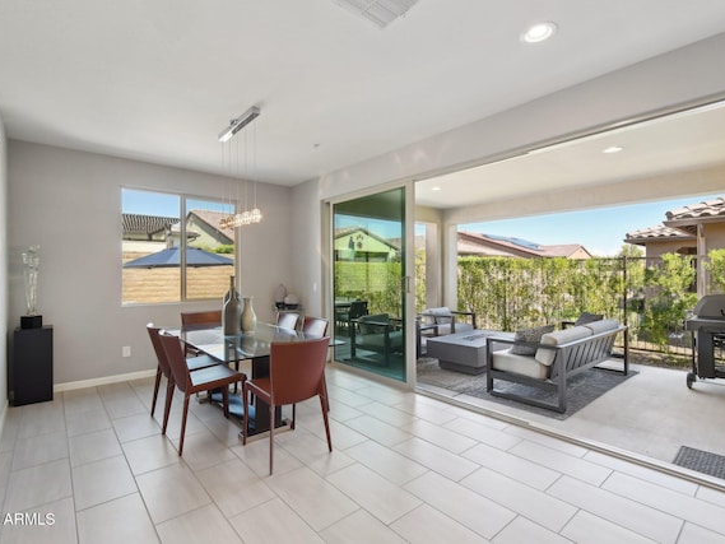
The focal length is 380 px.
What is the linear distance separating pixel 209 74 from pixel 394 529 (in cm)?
307

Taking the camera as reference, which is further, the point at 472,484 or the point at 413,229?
the point at 413,229

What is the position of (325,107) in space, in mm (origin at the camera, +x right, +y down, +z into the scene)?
(-315, -1414, 3258)

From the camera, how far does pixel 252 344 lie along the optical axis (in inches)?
122

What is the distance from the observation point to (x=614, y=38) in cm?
224

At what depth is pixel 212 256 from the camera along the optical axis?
5.40 meters

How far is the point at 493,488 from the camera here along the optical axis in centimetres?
224

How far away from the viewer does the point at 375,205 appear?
468 centimetres

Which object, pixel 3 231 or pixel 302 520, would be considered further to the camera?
pixel 3 231

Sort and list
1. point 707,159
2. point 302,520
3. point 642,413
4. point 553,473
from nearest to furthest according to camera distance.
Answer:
point 302,520
point 553,473
point 642,413
point 707,159

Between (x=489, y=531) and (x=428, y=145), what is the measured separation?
331cm

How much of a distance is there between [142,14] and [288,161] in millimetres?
2690

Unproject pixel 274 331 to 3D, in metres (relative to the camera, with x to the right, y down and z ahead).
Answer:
(-0.85, 0.58, 3.67)

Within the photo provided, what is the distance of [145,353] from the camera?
4.78 metres

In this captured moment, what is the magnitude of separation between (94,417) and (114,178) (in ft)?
9.02

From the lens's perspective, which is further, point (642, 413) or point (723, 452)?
point (642, 413)

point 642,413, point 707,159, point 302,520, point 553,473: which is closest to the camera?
point 302,520

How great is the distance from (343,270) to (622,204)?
4320 mm

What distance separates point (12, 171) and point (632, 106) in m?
5.69

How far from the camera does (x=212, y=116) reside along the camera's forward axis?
3.41 metres

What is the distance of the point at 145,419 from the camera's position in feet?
11.1

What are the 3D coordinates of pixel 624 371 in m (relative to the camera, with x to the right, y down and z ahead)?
(3.32, 1.26, 4.70)

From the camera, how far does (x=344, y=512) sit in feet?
6.70
